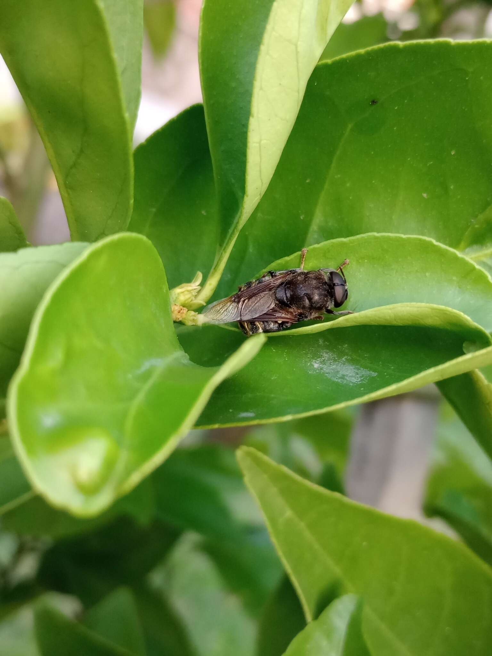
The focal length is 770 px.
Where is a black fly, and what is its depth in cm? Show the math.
Position in the image: (282, 298)
Opposite edges: (205, 317), (346, 282)
Size in pixels = √((346 − 205)² + (317 − 282)²) = 145 px
True size ≈ 1.4 cm
Distance from the camera = focal length × true size / size in pixels = 770 × 1.4 / 145 = 7.4 cm
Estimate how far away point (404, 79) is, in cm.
5.0
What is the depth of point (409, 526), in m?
0.051
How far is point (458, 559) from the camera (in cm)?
5.1
